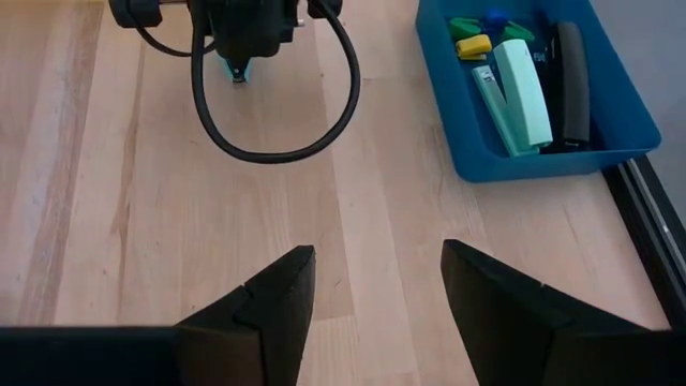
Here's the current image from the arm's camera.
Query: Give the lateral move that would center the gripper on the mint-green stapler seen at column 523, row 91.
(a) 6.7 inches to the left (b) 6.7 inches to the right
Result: b
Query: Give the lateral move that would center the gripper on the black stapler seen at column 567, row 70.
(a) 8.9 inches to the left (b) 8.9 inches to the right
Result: b
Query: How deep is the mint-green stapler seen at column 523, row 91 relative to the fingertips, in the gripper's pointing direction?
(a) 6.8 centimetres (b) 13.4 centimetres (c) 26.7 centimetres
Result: c
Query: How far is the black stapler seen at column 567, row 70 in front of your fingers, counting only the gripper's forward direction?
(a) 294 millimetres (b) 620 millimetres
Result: a
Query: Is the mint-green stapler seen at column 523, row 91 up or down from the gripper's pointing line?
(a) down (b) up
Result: b
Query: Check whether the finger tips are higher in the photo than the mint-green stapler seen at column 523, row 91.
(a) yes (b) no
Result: b
